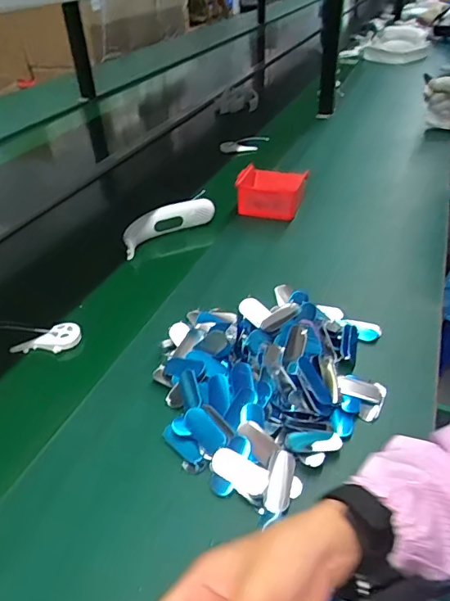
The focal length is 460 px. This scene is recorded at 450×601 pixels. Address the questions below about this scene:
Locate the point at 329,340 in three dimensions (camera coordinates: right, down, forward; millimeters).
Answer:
(133, 50, 583)

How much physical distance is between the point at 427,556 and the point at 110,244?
1641mm

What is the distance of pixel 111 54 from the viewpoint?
2.488m

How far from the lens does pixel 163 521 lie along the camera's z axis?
1.413 feet

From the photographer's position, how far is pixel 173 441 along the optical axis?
1.609 feet

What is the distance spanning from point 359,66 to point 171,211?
1174 millimetres

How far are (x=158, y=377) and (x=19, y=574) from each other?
23.9cm

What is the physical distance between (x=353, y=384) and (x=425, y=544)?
0.653ft

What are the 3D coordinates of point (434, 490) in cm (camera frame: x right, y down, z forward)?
(15.5, 14.1, 34.1)

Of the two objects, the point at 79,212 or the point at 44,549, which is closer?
the point at 44,549

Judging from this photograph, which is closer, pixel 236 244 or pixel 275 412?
pixel 275 412

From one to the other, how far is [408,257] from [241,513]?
64.5cm

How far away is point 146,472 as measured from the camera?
0.465 m

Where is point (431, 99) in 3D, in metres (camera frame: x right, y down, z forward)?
(0.520, -0.506, 1.155)

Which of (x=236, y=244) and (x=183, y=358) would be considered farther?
(x=236, y=244)

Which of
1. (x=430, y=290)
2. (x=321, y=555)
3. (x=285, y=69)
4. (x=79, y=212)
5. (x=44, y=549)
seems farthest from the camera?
(x=285, y=69)

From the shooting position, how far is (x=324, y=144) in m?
1.213

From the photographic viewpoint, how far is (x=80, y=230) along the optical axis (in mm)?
1735

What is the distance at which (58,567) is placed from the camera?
394 millimetres

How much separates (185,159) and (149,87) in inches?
51.04

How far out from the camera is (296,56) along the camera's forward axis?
7.721ft

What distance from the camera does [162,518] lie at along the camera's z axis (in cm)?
43.2

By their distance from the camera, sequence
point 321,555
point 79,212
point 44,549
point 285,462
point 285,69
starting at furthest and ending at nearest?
point 285,69 → point 79,212 → point 285,462 → point 44,549 → point 321,555
